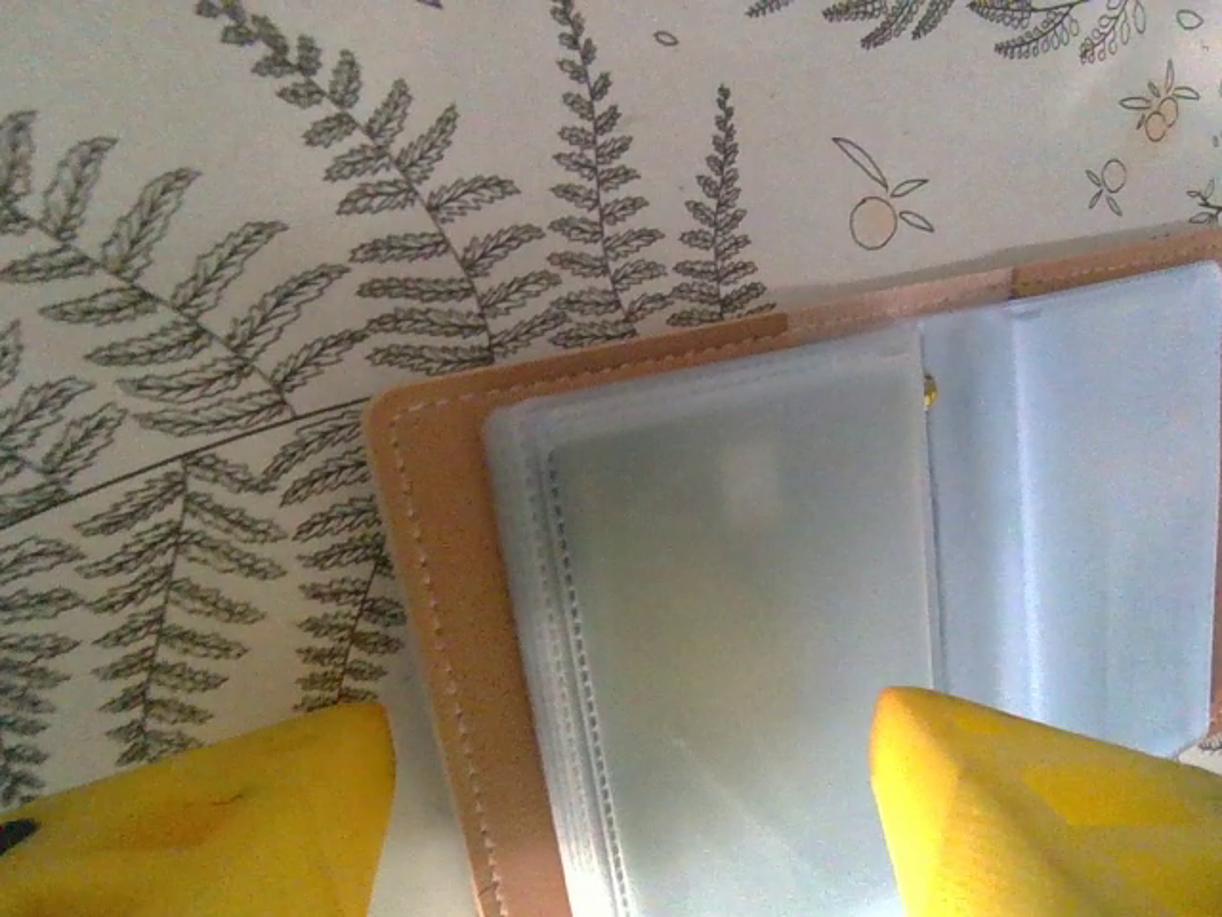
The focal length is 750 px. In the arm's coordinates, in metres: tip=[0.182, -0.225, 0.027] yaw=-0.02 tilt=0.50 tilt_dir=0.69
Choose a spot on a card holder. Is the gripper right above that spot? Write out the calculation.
Card holder: at (753, 543)
Spot straight below the gripper: (627, 726)
Error right in the image ≈ 0.019 m
Error up in the image ≈ 0.022 m
Image right, in the arm's axes = (cos(yaw), sin(yaw)) = (cos(-0.02), sin(-0.02)) = (1.000, -0.020)
Image up, in the arm's axes = (-sin(yaw), cos(yaw)) = (0.020, 1.000)
Move = error right * image right + error up * image up = 0.019 * (1.000, -0.020) + 0.022 * (0.020, 1.000) = (0.019, 0.022) m
Goal = tip + move = (0.182, -0.225) + (0.019, 0.022) = (0.201, -0.203) m
Distance to move = sqrt(0.019^2 + 0.022^2) = 0.029 m
Lined up (within 0.02 m)? 0.029 >= 0.02, so no
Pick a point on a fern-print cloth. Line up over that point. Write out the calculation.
Fern-print cloth: at (277, 209)
Spot straight below the gripper: (627, 726)
Error right in the image ≈ -0.036 m
Error up in the image ≈ 0.064 m
Image right, in the arm's axes = (cos(yaw), sin(yaw)) = (cos(-0.02), sin(-0.02)) = (1.000, -0.020)
Image up, in the arm's axes = (-sin(yaw), cos(yaw)) = (0.020, 1.000)
Move = error right * image right + error up * image up = -0.036 * (1.000, -0.020) + 0.064 * (0.020, 1.000) = (-0.035, 0.065) m
Goal = tip + move = (0.182, -0.225) + (-0.035, 0.065) = (0.147, -0.160) m
Distance to move = sqrt((-0.035)^2 + 0.065^2) = 0.074 m
Lined up to begin with (within 0.02 m)? 0.074 >= 0.02, so no
